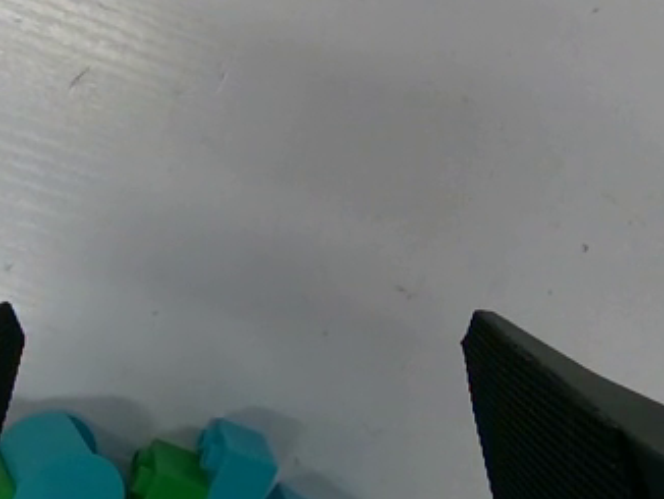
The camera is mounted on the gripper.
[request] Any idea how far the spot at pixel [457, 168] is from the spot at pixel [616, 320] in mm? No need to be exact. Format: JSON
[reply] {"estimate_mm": 94}
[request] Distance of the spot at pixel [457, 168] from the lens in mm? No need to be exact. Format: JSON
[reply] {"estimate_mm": 309}
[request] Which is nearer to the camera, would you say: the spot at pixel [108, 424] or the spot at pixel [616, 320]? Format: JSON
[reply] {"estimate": "spot at pixel [108, 424]"}
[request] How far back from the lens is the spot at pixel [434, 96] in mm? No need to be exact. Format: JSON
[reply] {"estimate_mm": 303}
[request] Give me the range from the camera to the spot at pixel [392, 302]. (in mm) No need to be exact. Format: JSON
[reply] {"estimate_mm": 310}
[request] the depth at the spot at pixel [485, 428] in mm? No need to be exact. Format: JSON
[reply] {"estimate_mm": 142}
